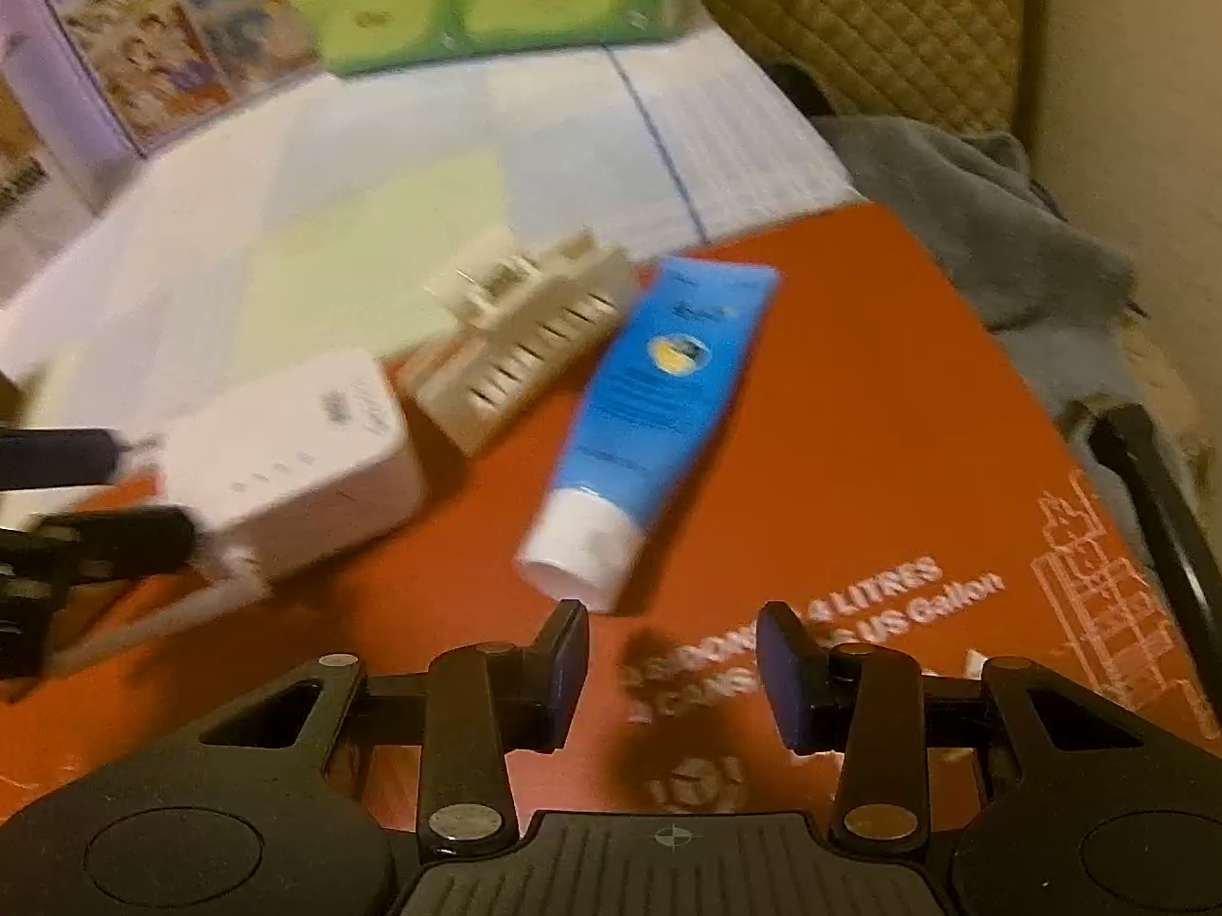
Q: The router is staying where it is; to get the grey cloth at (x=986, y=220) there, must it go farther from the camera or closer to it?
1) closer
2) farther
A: 1
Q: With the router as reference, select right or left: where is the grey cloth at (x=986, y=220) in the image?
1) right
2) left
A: 1
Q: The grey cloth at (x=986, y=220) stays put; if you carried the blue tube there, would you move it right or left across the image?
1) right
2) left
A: 1
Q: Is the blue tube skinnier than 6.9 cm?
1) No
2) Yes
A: 2
